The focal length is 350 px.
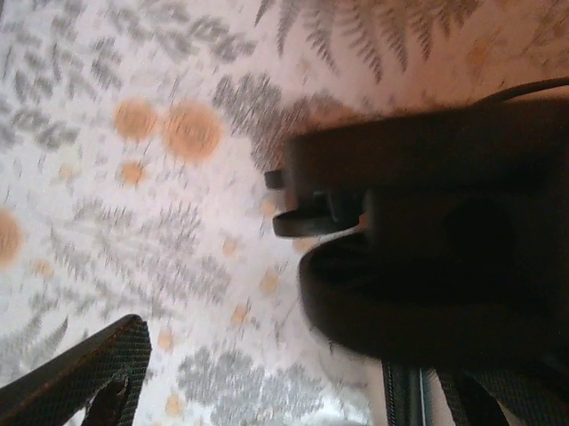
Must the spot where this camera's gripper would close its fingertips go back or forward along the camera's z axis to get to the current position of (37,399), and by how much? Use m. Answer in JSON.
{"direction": "back", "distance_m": 0.039}

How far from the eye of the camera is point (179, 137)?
249 millimetres

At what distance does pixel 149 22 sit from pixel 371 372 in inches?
12.27

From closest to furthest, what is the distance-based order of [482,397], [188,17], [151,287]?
1. [482,397]
2. [188,17]
3. [151,287]

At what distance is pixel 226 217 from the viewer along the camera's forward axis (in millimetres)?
259

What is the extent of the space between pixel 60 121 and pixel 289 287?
0.207m

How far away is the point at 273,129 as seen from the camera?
0.818ft

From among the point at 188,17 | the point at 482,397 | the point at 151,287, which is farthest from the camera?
the point at 151,287

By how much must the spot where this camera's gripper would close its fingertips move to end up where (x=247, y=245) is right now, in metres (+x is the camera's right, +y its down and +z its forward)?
(-0.030, -0.008, 0.167)

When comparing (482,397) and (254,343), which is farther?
(254,343)

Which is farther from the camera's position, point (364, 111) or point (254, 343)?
point (254, 343)

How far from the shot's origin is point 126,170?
25.3 cm

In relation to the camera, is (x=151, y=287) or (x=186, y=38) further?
(x=151, y=287)

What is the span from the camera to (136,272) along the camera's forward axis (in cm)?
26.5

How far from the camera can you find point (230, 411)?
0.284 metres

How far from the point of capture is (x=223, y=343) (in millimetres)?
274

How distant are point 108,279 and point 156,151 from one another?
106 millimetres

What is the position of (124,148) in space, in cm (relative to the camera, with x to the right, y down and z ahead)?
(-11.6, -4.6, 25.0)

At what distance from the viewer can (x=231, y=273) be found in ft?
0.871

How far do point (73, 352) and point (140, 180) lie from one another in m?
0.201

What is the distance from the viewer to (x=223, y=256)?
26.3 cm

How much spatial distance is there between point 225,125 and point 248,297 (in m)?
0.131

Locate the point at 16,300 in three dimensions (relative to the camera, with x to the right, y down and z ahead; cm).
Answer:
(-20.9, 6.9, 26.7)

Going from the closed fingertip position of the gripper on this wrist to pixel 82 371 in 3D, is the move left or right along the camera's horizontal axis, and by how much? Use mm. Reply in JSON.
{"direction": "left", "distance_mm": 41}

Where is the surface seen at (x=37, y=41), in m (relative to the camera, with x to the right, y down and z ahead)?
(-0.172, -0.119, 0.238)

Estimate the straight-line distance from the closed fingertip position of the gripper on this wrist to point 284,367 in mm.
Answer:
205

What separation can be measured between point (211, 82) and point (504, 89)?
210 millimetres
